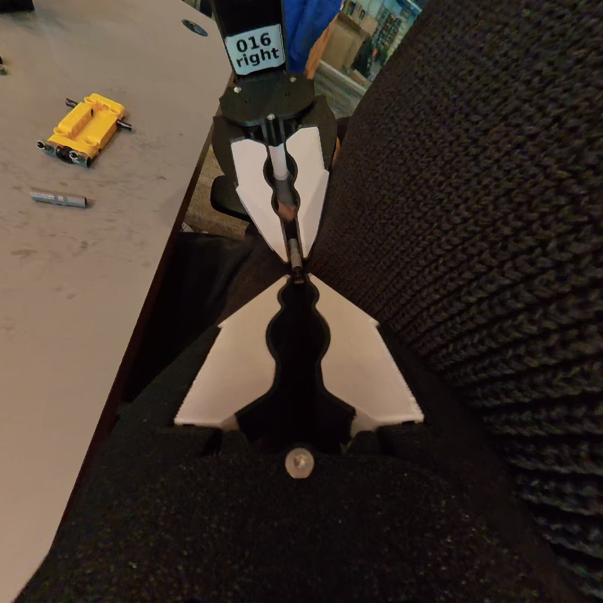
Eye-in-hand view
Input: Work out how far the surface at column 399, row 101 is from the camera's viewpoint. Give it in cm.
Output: 13.2
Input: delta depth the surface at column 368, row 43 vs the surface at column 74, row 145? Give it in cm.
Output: 340.8
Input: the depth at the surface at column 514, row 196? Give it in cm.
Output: 8.2
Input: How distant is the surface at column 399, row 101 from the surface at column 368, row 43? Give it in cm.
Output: 502.4
